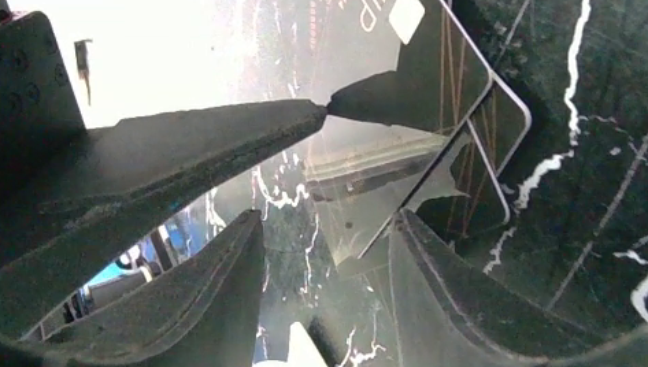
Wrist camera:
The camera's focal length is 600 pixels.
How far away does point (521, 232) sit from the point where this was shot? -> 127 mm
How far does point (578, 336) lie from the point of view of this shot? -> 73 mm
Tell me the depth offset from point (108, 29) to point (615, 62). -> -402 mm
